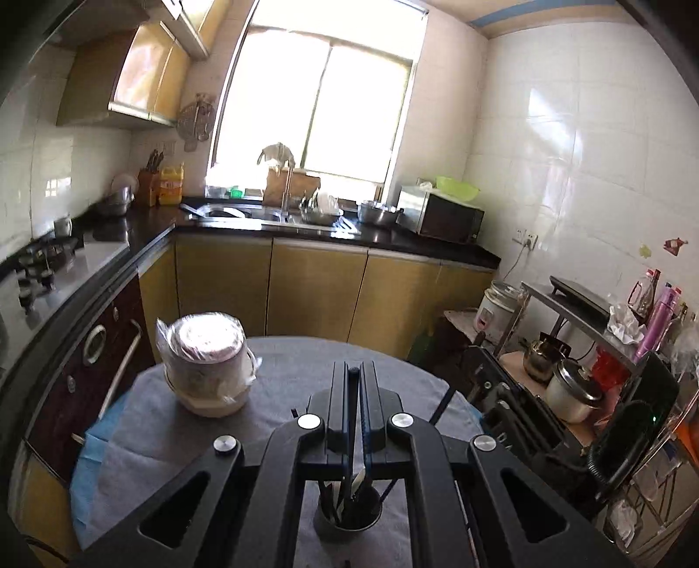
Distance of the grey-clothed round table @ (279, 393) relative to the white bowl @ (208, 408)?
approx. 0.187 m
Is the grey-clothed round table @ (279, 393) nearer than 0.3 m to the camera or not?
no
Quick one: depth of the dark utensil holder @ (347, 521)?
approx. 0.248 m
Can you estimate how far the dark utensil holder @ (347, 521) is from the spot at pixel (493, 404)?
approx. 0.262 m
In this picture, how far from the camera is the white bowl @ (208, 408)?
approx. 0.365 m
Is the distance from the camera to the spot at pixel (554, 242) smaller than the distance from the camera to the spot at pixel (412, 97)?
yes
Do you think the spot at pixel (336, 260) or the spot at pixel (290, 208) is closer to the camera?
the spot at pixel (336, 260)
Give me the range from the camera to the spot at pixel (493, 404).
approx. 0.124 m
